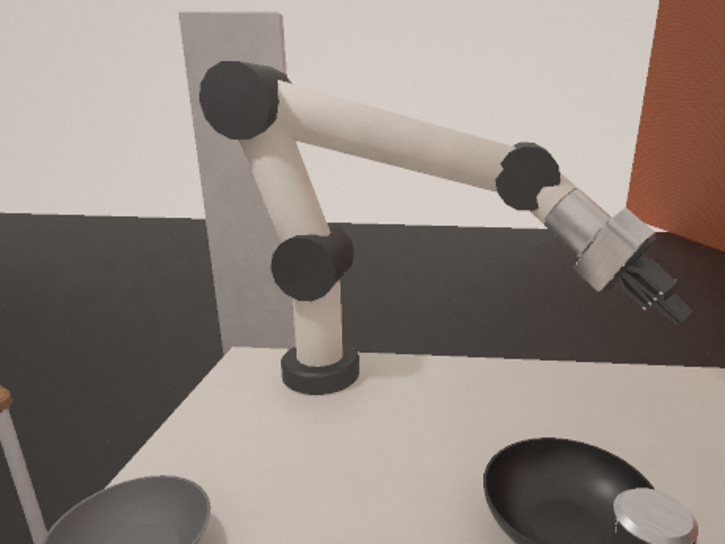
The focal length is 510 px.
Prompt: What is the true 3D distance from the point at 561,453 to the bowl at 124,536?
a. 30 cm
b. 45 cm
Response: b.

Prompt: What is the true 3D distance from the point at 275,212 to the point at 355,361?
a. 12 cm
b. 24 cm
c. 3 cm
d. 6 cm
Response: b.

Prompt: What is the true 3D distance from the point at 153,483 to the point at 101,514?
a. 8 cm
b. 5 cm
Response: b.

Prompt: What is the true 3D distance from the point at 160,466 to the point at 446,157?
a. 32 cm
b. 84 cm
c. 19 cm
d. 51 cm
Response: d.

